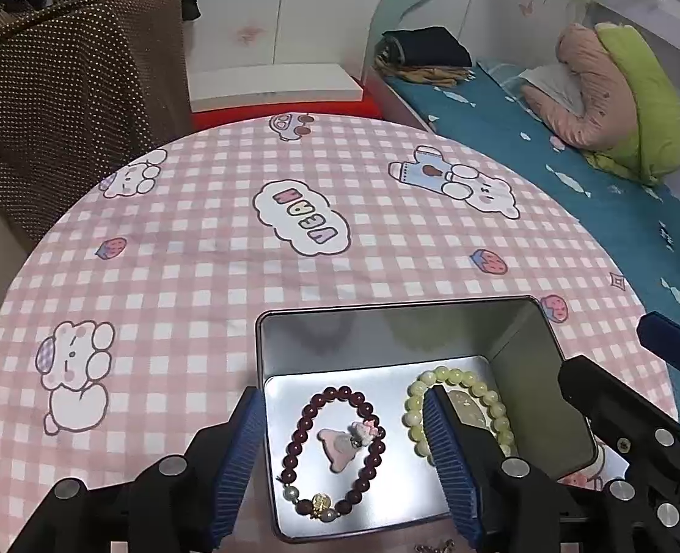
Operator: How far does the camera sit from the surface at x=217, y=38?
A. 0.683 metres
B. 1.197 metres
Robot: B
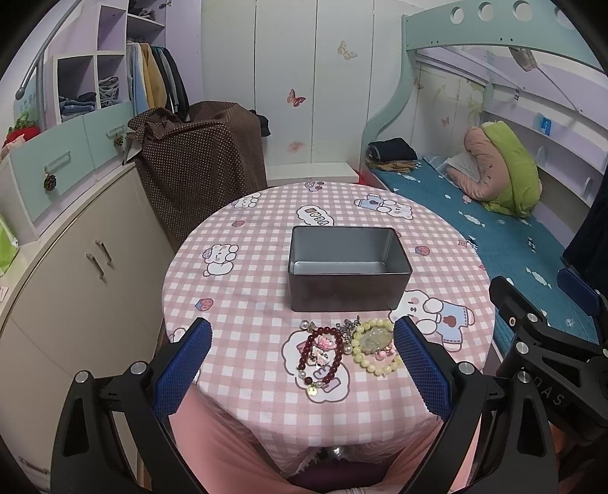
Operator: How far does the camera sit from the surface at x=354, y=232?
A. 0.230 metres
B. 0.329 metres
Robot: B
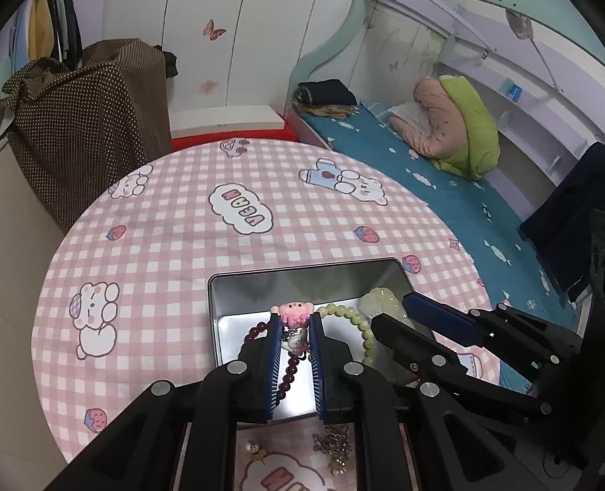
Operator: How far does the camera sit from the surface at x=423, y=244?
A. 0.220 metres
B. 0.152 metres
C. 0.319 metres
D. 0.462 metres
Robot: C
